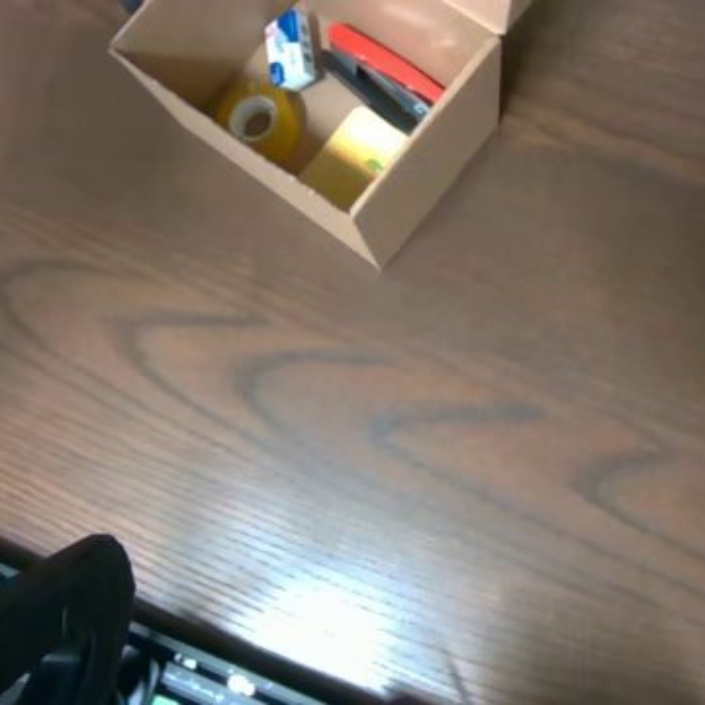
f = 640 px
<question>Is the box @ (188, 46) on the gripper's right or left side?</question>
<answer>Left.</answer>
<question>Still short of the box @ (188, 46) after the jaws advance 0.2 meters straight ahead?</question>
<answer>Yep.</answer>
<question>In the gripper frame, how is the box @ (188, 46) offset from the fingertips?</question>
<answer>Left: 0.165 meters, up: 0.081 meters, forward: 0.408 meters.</answer>
